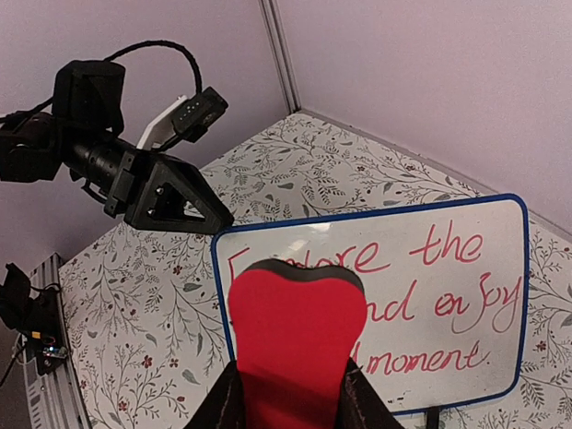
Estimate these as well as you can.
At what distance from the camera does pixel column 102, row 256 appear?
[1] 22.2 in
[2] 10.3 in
1
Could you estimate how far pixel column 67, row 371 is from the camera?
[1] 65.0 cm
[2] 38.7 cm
2
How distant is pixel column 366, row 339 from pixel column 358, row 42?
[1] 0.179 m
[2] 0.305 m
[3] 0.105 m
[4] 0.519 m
4
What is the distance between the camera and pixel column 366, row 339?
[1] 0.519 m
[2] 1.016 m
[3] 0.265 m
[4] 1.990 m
3
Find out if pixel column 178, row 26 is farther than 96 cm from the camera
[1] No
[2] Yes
1
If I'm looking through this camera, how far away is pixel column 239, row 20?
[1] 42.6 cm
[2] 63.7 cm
2
